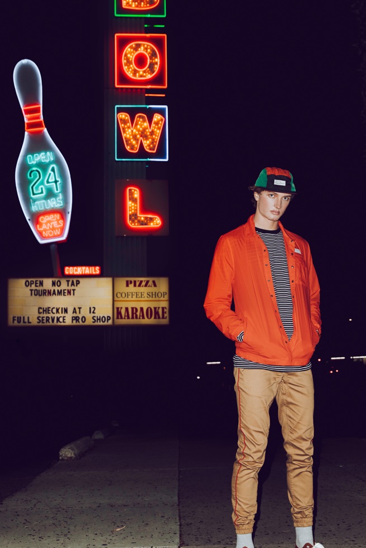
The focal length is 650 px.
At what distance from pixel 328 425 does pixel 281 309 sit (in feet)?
37.2

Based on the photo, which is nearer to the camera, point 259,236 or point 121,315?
point 259,236

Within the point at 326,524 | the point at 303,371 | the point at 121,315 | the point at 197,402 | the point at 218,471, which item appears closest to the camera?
the point at 303,371

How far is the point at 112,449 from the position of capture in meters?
9.72

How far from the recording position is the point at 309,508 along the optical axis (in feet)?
12.7

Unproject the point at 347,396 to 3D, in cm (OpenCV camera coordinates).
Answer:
(606, 450, 2426)

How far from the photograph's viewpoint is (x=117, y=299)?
18851 millimetres

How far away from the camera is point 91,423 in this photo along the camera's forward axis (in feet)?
57.1

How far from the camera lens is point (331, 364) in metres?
42.6

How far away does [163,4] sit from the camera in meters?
20.7

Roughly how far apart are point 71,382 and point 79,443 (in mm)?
14208

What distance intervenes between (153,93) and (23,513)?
17.1 meters

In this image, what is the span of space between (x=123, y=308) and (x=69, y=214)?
342cm

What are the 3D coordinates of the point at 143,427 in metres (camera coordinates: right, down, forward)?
(-0.96, 3.73, 15.92)

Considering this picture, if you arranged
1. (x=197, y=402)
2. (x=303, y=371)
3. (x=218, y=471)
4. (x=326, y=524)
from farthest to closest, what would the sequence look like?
(x=197, y=402) → (x=218, y=471) → (x=326, y=524) → (x=303, y=371)

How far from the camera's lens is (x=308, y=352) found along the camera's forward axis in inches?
155

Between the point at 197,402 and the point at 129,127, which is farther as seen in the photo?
the point at 197,402

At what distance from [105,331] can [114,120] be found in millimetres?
6677

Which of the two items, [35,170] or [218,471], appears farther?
[35,170]

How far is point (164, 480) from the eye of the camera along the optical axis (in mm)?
6600

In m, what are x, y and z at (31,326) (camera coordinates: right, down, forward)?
(-4.38, 1.53, 18.79)

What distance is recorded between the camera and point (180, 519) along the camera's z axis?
195 inches

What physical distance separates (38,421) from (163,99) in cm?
1050
